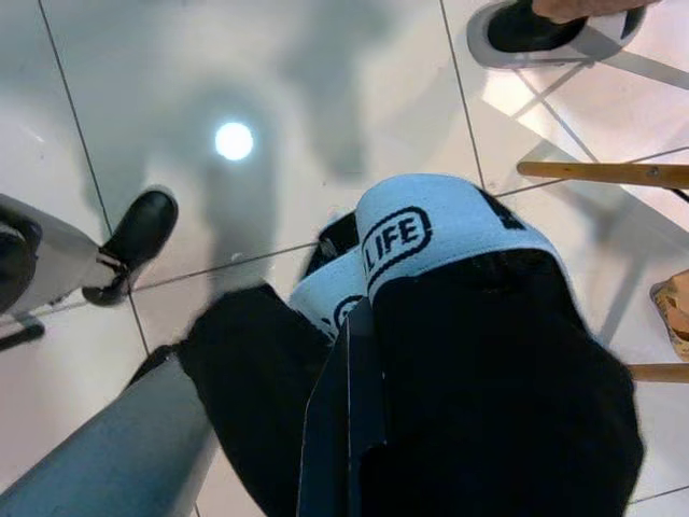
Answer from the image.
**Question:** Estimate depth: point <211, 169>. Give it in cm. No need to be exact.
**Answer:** About 68 cm.

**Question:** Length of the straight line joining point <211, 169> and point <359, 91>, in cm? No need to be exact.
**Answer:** Just about 26 cm.

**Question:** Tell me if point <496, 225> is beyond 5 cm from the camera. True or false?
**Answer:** true

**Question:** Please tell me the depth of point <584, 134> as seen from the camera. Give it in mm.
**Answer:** It's about 715 mm away.

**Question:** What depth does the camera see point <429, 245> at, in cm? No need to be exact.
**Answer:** About 12 cm from the camera.

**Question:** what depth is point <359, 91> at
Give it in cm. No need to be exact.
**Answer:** Somewhere near 68 cm.

